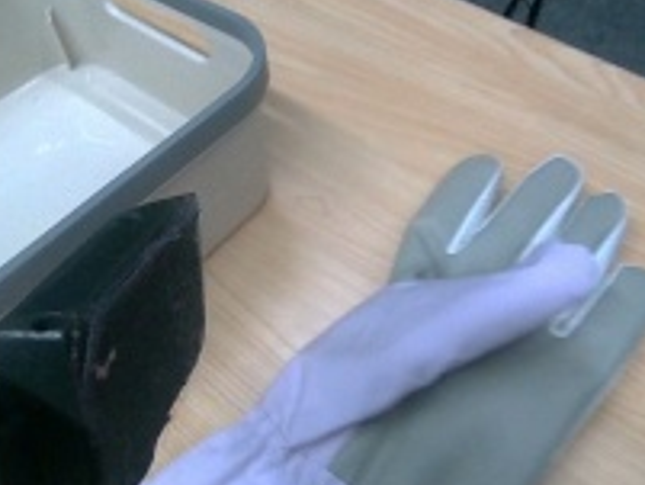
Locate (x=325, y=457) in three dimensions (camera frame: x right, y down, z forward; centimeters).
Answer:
(0.2, 7.5, 25.0)

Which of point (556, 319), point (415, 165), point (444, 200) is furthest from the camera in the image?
point (415, 165)

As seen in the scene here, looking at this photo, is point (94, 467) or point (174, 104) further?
point (174, 104)

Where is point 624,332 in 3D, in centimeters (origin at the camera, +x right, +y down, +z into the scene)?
(12.4, 3.7, 27.8)

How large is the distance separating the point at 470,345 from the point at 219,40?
0.18 metres

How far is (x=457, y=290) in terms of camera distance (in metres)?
0.26

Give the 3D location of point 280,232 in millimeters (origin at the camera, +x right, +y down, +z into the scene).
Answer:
(-20, -5, 348)

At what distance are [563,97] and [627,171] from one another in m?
0.06

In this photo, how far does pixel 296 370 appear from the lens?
270 millimetres

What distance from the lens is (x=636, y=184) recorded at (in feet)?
1.15

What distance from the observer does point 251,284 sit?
0.33 meters

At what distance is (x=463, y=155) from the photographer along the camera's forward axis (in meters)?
0.37

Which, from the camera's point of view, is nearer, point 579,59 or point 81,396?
point 81,396

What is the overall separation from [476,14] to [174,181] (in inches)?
10.26

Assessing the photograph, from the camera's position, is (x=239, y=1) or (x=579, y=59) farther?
(x=239, y=1)

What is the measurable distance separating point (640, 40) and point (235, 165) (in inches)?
50.46

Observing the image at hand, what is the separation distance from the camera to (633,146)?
0.37 meters

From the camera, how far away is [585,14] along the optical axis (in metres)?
1.39

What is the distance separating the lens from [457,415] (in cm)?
25.8

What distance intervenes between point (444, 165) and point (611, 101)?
0.11 m

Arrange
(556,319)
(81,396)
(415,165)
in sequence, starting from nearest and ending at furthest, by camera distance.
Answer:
1. (81,396)
2. (556,319)
3. (415,165)

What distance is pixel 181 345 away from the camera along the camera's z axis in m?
0.09

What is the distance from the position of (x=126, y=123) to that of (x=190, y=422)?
183 mm
